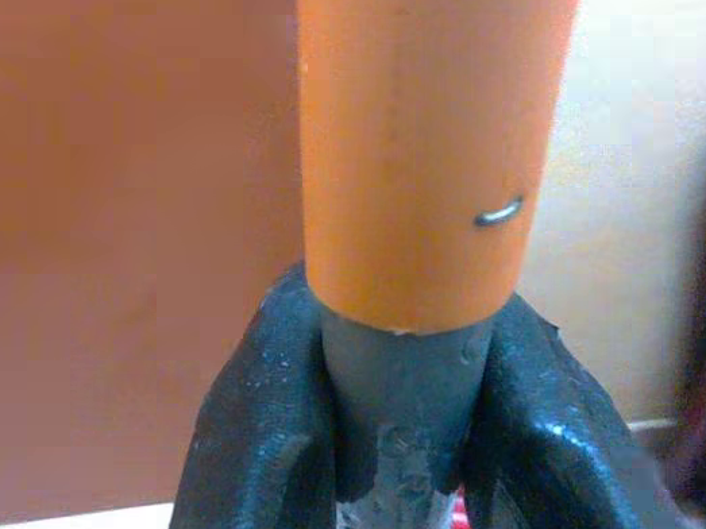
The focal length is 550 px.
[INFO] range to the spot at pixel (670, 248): 79.6 cm
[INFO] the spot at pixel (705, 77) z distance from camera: 63.6 cm
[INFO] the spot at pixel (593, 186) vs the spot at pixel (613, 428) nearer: the spot at pixel (613, 428)
